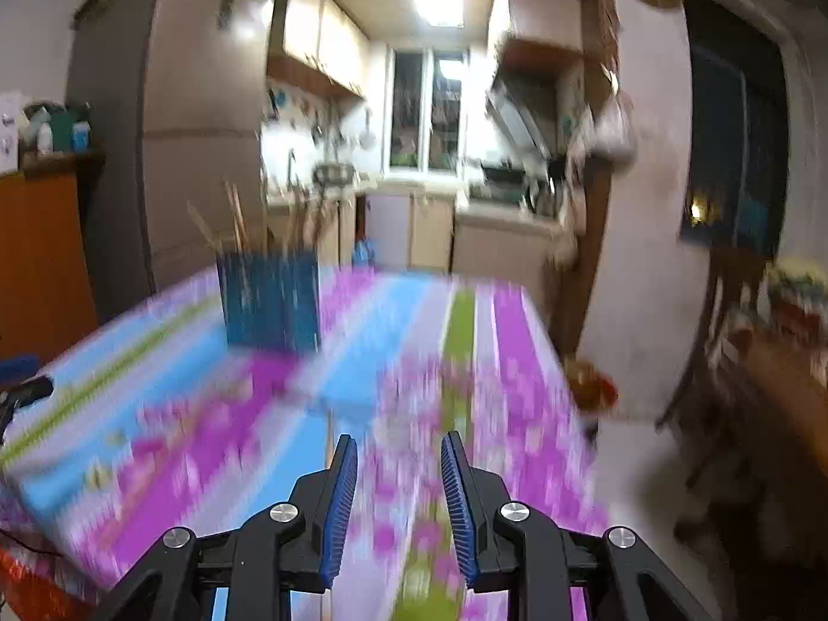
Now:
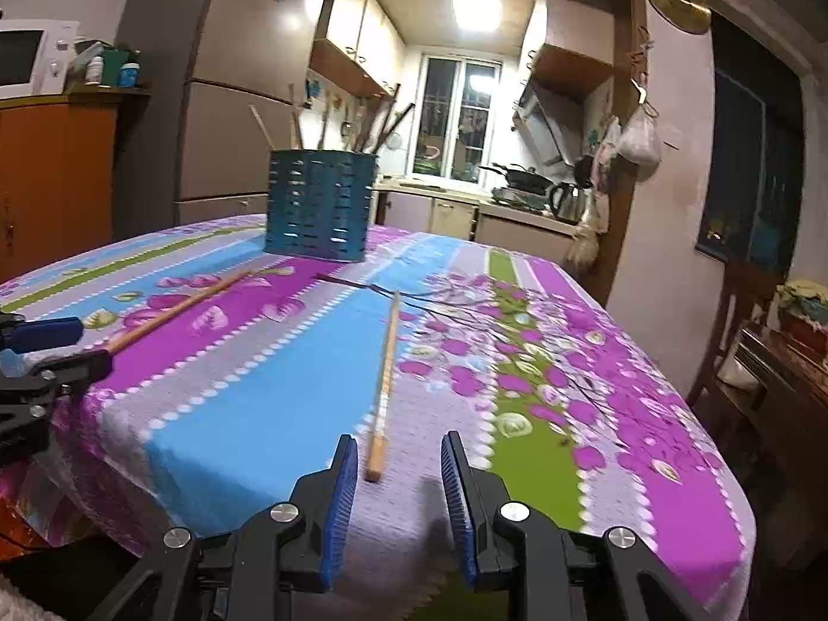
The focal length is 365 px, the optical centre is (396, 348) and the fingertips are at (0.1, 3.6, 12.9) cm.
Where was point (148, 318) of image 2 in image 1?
[136, 478]
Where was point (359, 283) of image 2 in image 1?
[311, 395]
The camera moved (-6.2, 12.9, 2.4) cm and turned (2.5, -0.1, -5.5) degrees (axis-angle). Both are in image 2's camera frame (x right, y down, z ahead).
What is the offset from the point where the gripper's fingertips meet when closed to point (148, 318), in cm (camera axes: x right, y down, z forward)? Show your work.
In image 1: (136, 478)
Lens distortion: too large to triangulate
Estimated depth ≈ 23.1 cm
Right of the camera ≈ -19.0 cm
Down from the camera ≈ -2.2 cm
From the fingertips = (right, down, depth) - fingertips = (-19.0, -2.2, 23.1) - (0.1, 3.6, 12.9) = (-19.1, -5.8, 10.2) cm
Would closing now pinch that exact spot? no
